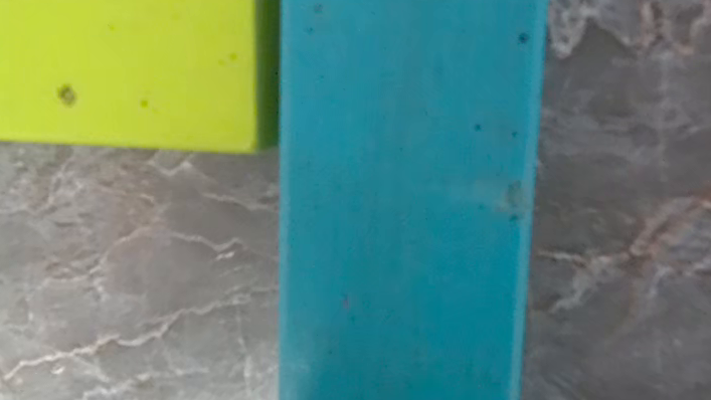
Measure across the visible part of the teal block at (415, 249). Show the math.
Real span ≈ 2.9 cm
Opposite edges: (280, 241), (528, 256)
Apparent span = √((528 - 280)² + (256 - 241)²) = 248 px
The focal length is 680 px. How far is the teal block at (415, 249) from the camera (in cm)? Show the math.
Distance = focal length · real span / apparent span = 680 · 2.9 / 248 = 8.0 cm
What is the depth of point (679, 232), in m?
0.088
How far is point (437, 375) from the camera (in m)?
0.081
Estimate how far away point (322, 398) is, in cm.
8.3
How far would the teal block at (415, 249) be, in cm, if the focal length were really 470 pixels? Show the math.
Distance = focal length · real span / apparent span = 470 · 2.9 / 248 = 5.5 cm
